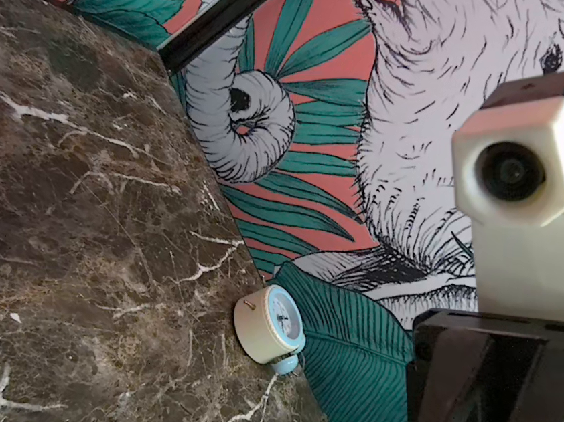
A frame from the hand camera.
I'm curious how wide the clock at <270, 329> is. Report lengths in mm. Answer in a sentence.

From the image, the width of the clock at <270, 329> is estimated at 83 mm.

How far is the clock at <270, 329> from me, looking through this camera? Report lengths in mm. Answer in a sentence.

The picture puts the clock at <270, 329> at a depth of 539 mm.

